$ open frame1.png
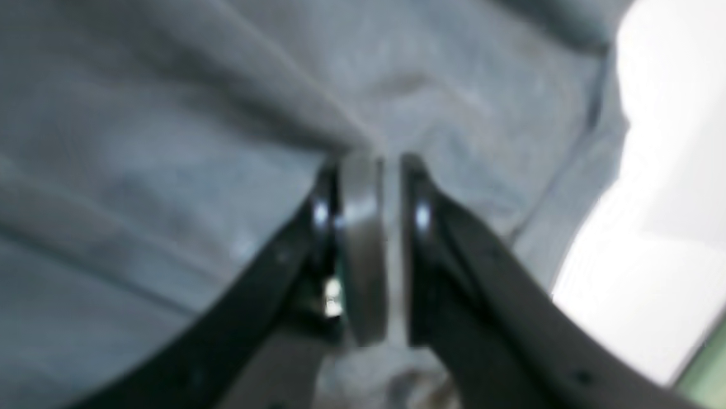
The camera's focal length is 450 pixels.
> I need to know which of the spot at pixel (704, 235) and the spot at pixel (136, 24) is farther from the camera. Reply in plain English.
Between the spot at pixel (704, 235) and the spot at pixel (136, 24), the one lying at greater depth is the spot at pixel (704, 235).
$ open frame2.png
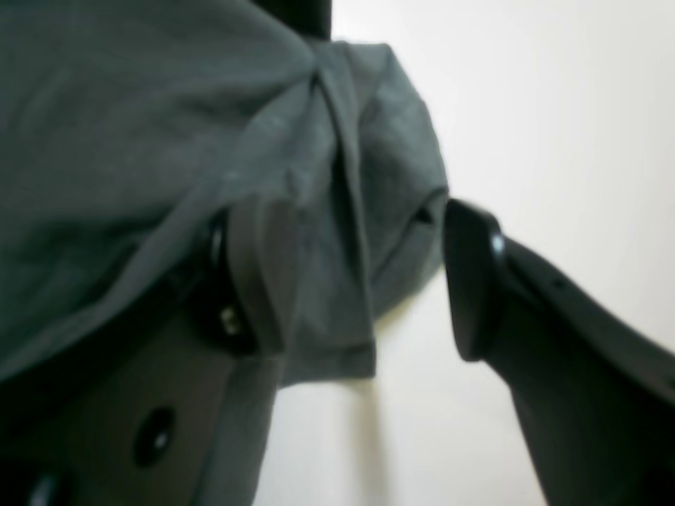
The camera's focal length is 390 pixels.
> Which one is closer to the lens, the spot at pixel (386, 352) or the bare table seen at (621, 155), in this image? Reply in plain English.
Between the bare table seen at (621, 155) and the spot at pixel (386, 352), the nearer to the camera turns out to be the spot at pixel (386, 352).
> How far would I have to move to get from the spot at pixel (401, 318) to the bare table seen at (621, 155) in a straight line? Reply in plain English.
Straight-line distance, the spot at pixel (401, 318) to the bare table seen at (621, 155): 17.5 cm.
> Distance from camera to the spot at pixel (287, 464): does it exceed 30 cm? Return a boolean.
false
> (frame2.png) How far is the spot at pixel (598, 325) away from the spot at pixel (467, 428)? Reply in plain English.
Going straight from the spot at pixel (598, 325) to the spot at pixel (467, 428) covers 15.6 cm.
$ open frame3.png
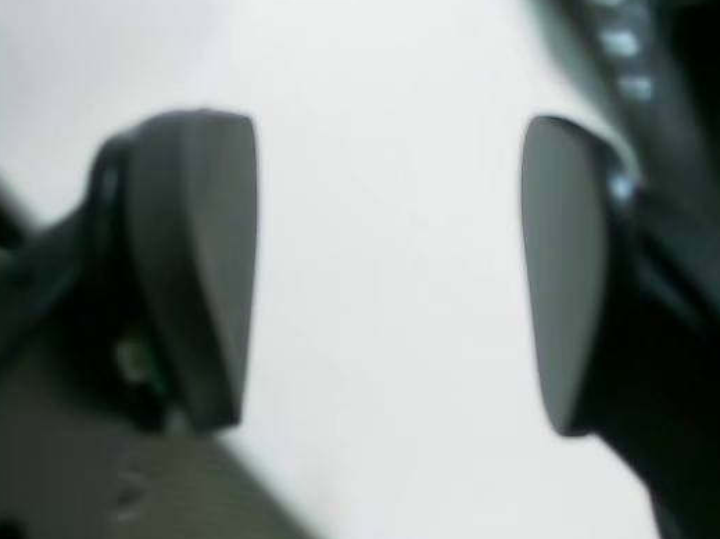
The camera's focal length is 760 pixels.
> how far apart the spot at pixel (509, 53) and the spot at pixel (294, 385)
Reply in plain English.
Measured in 3D, the distance from the spot at pixel (509, 53) to the spot at pixel (294, 385) is 9.6 cm.
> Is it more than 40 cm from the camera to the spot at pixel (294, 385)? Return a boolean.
false
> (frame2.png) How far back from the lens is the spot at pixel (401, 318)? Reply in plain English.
Measured from the camera, the spot at pixel (401, 318) is 19.1 cm away.
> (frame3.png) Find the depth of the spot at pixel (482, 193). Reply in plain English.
In camera coordinates, the spot at pixel (482, 193) has a depth of 18.4 cm.
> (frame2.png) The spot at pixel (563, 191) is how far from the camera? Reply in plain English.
Along the camera's viewing axis, the spot at pixel (563, 191) is 21.3 cm out.
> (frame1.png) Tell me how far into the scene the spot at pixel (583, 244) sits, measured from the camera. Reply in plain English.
From the lens, the spot at pixel (583, 244) is about 19.7 cm away.
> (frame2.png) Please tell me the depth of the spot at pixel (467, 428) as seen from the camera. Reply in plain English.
Along the camera's viewing axis, the spot at pixel (467, 428) is 19.4 cm out.
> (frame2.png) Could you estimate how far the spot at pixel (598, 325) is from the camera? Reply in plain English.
The z-distance from the camera to the spot at pixel (598, 325) is 6.1 cm.
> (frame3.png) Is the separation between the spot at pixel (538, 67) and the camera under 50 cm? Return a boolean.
true
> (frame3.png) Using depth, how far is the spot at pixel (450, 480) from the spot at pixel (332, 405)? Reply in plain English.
As the crow flies, the spot at pixel (450, 480) to the spot at pixel (332, 405) is 3.5 cm.
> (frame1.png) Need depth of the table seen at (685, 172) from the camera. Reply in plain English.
The camera sees the table seen at (685, 172) at a depth of 21.5 cm.
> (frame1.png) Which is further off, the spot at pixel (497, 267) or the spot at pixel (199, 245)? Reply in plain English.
Between the spot at pixel (497, 267) and the spot at pixel (199, 245), the greater distance from the camera belongs to the spot at pixel (199, 245).
